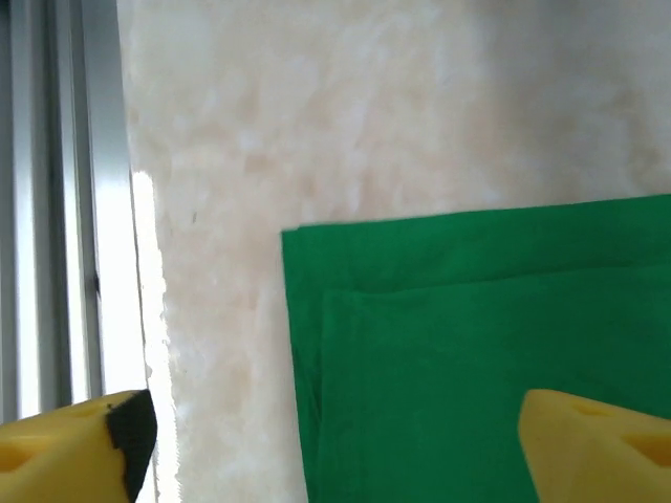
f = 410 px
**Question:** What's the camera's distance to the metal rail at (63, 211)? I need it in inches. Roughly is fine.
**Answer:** ~8 in

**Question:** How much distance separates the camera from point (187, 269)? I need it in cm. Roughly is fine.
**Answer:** ~20 cm

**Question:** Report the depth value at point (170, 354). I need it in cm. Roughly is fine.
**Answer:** ~19 cm

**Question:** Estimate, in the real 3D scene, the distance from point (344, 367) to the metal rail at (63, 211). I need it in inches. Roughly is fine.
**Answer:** ~6 in

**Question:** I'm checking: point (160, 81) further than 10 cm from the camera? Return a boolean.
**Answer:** true

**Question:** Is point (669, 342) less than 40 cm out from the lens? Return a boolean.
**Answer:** true

